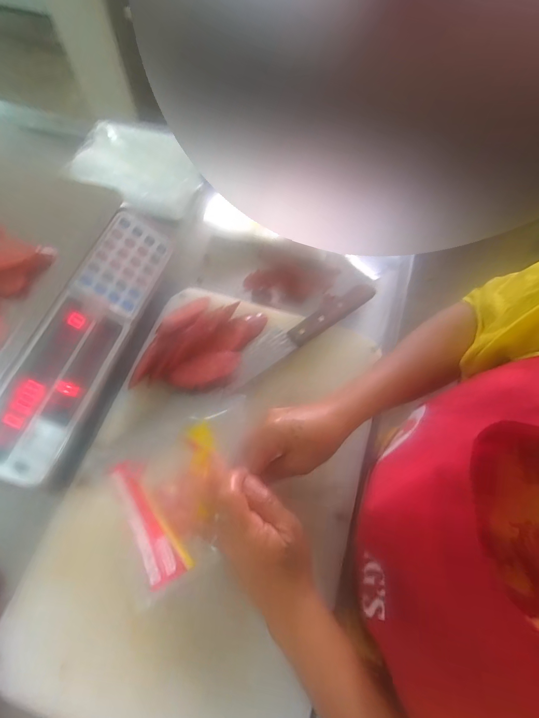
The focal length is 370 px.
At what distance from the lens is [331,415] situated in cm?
34.9

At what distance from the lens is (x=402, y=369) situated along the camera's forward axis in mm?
368

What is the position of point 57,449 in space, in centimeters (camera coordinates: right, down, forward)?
(-22.8, 9.7, 40.0)

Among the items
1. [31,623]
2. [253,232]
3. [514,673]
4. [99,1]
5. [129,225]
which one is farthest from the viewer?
[99,1]

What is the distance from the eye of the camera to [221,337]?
454 mm

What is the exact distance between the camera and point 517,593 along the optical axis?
7.47 inches

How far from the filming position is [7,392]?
0.384 metres

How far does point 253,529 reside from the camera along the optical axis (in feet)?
0.975

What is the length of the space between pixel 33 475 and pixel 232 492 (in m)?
0.227

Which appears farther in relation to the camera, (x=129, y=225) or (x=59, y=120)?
(x=59, y=120)

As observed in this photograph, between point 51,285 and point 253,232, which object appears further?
point 253,232

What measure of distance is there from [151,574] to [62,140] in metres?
0.713

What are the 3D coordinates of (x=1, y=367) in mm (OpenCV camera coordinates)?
(-275, 8, 383)

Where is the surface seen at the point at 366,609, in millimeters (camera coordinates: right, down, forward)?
(70, 181, 269)

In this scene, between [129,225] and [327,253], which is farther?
[327,253]

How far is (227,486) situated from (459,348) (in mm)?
259

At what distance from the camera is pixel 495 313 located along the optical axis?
35.3cm

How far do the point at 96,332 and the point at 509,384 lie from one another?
41.5 cm

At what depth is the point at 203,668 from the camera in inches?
13.01

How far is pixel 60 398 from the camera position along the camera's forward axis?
41.2 cm

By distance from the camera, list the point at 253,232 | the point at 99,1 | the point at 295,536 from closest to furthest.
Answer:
the point at 295,536
the point at 253,232
the point at 99,1

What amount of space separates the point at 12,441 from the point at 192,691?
28.9cm

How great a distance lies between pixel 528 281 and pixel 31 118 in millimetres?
856
